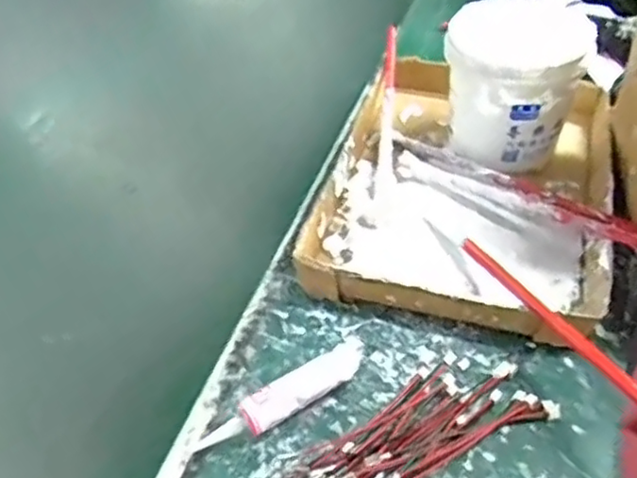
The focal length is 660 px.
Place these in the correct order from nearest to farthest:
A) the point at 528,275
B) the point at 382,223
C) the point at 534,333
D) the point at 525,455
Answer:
1. the point at 525,455
2. the point at 534,333
3. the point at 528,275
4. the point at 382,223

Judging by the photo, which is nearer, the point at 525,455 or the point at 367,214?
the point at 525,455

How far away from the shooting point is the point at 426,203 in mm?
608

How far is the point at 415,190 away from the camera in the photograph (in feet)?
2.022

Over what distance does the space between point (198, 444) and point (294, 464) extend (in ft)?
0.224

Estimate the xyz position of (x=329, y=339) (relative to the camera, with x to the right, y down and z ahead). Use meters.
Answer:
(0.009, 0.077, 0.508)

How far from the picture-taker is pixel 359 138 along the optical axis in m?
0.676

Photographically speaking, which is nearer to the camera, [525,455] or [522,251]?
[525,455]

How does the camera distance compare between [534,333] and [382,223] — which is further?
[382,223]

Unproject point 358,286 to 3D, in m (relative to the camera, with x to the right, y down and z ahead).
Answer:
(0.031, 0.037, 0.518)

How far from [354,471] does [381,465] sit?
0.72 inches

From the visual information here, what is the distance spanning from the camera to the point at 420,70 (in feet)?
2.335

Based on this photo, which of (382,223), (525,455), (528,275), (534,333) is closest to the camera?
(525,455)

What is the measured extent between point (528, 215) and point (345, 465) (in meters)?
0.272

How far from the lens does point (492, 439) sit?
0.443 m

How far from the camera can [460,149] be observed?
647mm

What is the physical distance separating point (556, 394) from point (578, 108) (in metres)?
0.338

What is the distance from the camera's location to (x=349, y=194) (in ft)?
2.042

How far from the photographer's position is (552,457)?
0.432m

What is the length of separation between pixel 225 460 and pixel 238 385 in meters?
0.056

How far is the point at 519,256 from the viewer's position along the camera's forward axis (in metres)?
0.552

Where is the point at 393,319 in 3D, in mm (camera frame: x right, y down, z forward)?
(59, 64, 519)
